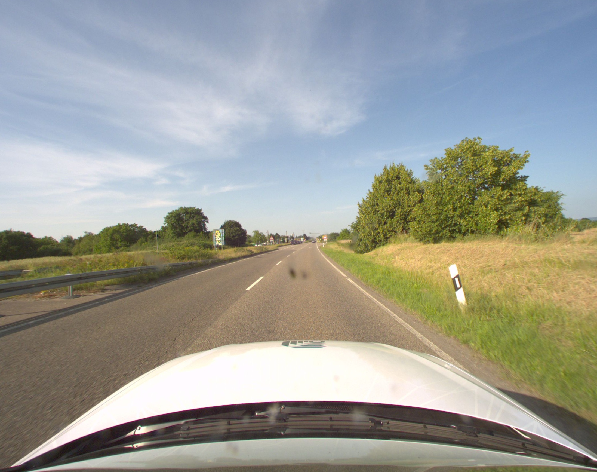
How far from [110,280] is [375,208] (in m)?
22.9

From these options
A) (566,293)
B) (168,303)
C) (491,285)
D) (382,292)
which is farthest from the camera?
(382,292)

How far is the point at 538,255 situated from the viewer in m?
6.07

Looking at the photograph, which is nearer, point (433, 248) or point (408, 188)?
point (433, 248)

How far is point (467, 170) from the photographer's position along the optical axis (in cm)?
1412

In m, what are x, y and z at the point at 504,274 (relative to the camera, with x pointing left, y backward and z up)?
(-5.08, -6.47, -0.93)

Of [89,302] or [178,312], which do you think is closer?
[178,312]

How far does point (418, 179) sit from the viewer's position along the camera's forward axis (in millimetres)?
25587

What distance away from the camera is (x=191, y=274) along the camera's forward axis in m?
12.7

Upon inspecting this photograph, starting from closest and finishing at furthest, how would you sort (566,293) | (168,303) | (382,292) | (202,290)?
(566,293)
(168,303)
(382,292)
(202,290)

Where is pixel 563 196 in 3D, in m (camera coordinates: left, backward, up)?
(-60.99, -60.54, 8.82)

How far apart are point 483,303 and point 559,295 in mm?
1350

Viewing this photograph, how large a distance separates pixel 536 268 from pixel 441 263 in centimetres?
374

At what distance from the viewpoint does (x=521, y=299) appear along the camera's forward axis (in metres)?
4.81

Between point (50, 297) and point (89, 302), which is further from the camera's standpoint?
point (50, 297)

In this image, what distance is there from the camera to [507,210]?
39.8 feet

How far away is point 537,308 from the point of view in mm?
4376

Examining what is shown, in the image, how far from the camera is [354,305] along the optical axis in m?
6.10

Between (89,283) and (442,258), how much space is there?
12.2 metres

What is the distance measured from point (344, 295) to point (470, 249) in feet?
17.0

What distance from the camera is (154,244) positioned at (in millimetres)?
76685

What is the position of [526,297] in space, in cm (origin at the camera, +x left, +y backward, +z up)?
(-438, -502, -116)

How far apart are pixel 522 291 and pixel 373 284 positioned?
3824mm
